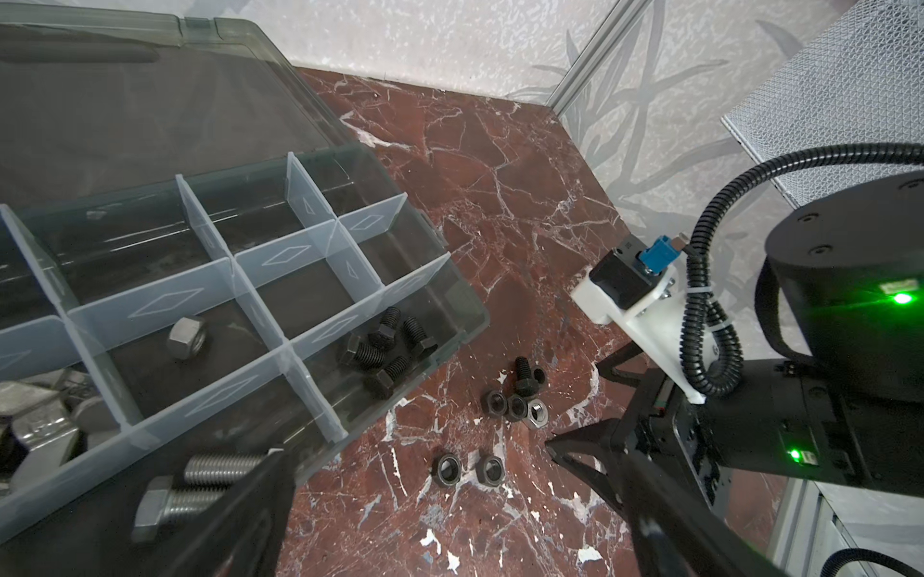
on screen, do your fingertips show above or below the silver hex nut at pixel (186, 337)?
In the image, the fingertips are below the silver hex nut at pixel (186, 337).
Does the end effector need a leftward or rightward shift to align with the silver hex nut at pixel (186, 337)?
Left, as far as I can tell.
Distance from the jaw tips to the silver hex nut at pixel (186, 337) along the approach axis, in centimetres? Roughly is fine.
It's 10 centimetres.
